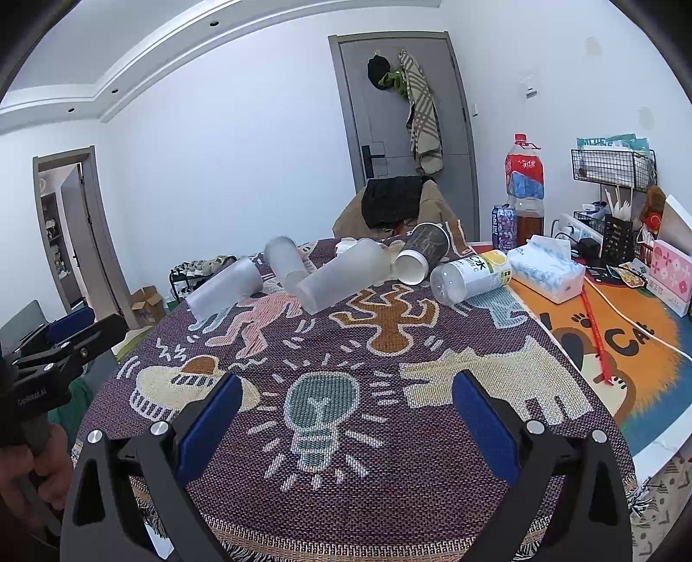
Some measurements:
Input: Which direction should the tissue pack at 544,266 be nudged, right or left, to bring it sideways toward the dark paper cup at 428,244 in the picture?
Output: left
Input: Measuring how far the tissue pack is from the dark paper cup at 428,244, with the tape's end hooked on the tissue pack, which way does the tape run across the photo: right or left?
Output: left
